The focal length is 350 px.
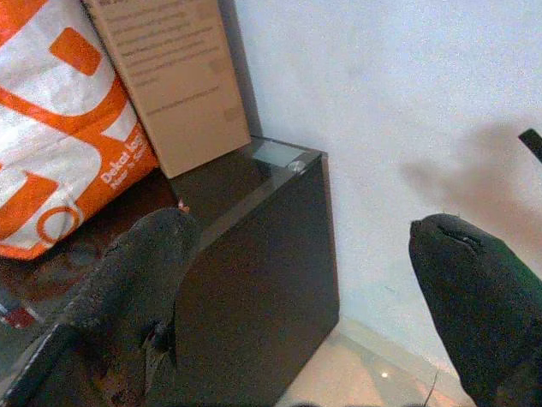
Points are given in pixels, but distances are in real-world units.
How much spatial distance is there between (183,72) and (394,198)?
1.304 ft

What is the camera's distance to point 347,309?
35.15 inches

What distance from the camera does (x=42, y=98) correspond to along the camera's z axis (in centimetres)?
44.7

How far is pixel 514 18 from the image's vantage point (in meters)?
0.358

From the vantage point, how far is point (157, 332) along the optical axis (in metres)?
0.074

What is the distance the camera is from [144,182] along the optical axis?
2.029 ft

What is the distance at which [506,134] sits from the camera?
42.5 cm

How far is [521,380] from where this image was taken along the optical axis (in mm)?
62

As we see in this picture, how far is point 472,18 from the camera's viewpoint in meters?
0.382

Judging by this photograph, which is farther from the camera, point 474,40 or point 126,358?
point 474,40

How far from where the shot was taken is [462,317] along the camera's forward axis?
0.076 m

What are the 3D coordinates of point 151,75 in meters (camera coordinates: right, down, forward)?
(-0.176, -0.189, 0.517)

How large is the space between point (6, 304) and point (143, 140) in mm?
296

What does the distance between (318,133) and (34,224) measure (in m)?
0.455

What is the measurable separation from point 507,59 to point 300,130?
1.077 feet

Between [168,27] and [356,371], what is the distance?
2.660 ft

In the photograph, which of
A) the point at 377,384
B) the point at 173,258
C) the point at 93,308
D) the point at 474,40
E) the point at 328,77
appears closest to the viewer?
the point at 93,308

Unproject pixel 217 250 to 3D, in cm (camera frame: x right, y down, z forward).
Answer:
(-7.2, 6.4, 47.6)

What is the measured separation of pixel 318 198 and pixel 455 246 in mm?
554

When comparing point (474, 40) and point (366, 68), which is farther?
point (366, 68)

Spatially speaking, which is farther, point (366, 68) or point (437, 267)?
point (366, 68)

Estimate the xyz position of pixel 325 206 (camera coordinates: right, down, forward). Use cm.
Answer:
(10.5, 0.7, 66.5)

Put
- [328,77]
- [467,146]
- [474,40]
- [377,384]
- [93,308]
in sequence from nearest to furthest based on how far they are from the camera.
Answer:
1. [93,308]
2. [474,40]
3. [467,146]
4. [328,77]
5. [377,384]
